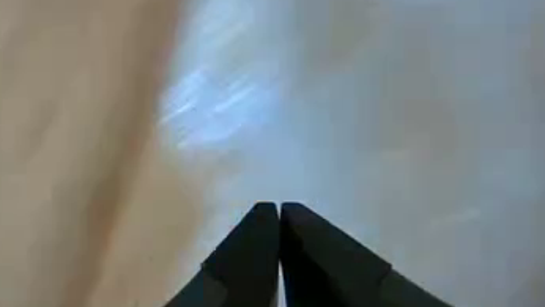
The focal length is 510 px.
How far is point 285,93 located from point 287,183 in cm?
4.8

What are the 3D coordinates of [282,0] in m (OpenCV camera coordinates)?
(0.005, -0.085, 0.281)

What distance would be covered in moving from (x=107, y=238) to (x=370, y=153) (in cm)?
13.8

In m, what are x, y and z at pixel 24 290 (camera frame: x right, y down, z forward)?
(-0.119, 0.066, 0.238)

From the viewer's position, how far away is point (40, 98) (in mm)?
261

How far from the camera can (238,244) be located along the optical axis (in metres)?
0.083

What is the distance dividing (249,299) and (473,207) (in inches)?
8.61

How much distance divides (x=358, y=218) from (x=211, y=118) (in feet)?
0.291

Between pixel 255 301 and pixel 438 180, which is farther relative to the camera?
pixel 438 180

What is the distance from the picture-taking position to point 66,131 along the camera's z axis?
257mm

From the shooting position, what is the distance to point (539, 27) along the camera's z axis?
28.5 centimetres

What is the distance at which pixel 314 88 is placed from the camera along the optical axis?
269 mm

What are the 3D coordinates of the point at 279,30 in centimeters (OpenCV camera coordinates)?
(0.3, -6.7, 27.7)

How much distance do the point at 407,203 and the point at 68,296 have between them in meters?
0.170

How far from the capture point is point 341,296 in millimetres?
68

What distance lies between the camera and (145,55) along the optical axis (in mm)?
269

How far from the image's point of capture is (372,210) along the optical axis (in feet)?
0.839

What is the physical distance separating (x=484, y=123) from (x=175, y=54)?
0.165 m

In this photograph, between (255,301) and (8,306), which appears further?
(8,306)

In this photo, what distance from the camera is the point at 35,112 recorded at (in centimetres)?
25.9
